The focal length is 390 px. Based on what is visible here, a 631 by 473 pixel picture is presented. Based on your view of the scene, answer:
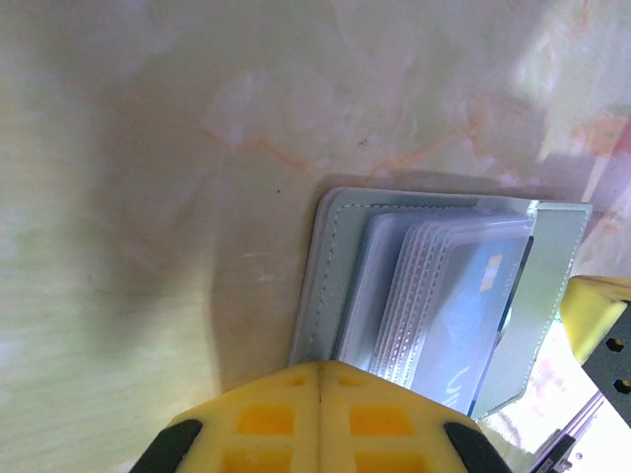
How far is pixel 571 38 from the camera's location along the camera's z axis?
0.128 metres

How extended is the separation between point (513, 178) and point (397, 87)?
0.241 ft

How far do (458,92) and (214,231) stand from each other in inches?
2.81

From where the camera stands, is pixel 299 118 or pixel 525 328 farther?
pixel 525 328

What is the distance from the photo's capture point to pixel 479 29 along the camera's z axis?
3.71 inches

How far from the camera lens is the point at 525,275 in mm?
148

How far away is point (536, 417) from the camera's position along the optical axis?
32.4 cm

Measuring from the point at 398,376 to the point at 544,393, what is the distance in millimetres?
281

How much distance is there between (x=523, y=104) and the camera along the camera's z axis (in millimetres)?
122

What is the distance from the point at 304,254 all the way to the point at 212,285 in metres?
0.021

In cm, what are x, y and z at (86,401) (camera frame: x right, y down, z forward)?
(-3.7, 2.6, 6.1)

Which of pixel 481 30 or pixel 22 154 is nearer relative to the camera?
pixel 22 154

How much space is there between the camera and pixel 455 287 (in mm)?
99

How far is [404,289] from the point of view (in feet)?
0.305

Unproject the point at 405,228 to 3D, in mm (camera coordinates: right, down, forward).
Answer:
(21, -2, 91)

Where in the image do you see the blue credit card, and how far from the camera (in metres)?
(473, 297), 0.106 metres

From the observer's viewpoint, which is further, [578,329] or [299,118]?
[578,329]

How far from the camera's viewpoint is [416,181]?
0.323 feet

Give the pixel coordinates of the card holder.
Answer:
[335,256]
